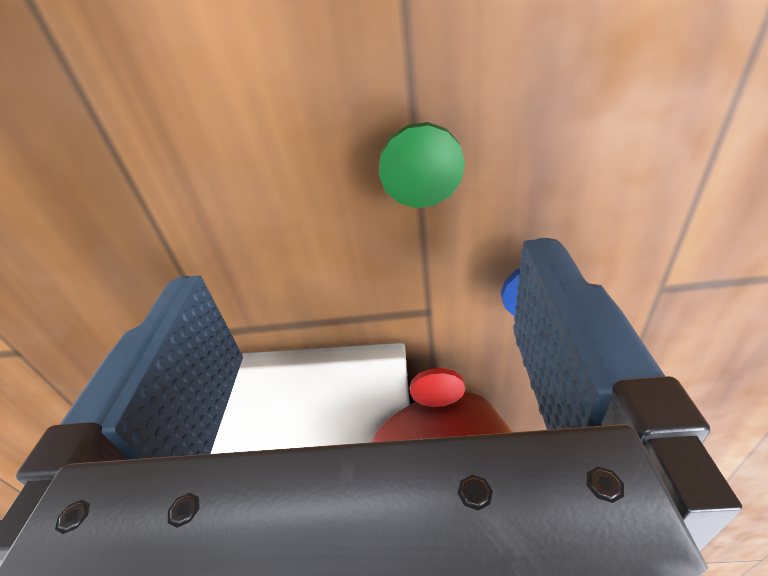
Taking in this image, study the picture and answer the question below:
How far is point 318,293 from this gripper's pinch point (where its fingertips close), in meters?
0.050

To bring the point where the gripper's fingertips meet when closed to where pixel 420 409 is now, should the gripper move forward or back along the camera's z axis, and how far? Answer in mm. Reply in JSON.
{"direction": "forward", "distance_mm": 71}

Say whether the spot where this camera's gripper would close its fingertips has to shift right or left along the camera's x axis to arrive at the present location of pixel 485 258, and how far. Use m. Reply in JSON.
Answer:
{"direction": "right", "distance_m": 0.046}

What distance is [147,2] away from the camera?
0.110 m

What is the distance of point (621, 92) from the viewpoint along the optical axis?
0.126 m

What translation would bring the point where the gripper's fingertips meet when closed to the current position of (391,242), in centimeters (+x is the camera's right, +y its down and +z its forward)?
(0.8, -2.3, 2.9)

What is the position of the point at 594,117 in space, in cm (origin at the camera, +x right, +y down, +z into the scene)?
(6.7, -5.4, 13.0)

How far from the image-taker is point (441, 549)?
0.053 meters

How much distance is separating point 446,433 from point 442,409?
0.55 inches

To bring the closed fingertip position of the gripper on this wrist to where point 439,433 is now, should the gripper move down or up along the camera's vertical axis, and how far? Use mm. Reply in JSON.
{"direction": "down", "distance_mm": 61}

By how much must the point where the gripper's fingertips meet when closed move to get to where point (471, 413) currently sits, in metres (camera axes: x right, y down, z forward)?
(0.048, 0.055, 0.067)

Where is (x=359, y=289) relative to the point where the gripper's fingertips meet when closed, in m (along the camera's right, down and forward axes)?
(-0.005, -0.005, 0.044)

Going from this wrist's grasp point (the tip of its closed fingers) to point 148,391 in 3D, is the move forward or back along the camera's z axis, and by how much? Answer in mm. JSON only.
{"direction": "back", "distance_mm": 38}

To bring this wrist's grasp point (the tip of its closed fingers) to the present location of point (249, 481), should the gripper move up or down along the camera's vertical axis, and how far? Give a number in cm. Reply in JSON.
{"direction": "down", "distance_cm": 2.5}

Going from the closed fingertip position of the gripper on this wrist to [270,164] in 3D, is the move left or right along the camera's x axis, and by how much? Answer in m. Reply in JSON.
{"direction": "left", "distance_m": 0.033}

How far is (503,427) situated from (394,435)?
0.054m

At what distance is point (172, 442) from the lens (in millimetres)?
100

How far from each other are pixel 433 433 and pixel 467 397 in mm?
30

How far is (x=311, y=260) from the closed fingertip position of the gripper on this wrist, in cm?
4.5

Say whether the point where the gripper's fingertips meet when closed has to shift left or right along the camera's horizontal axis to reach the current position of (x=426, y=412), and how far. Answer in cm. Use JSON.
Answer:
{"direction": "right", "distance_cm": 2.6}
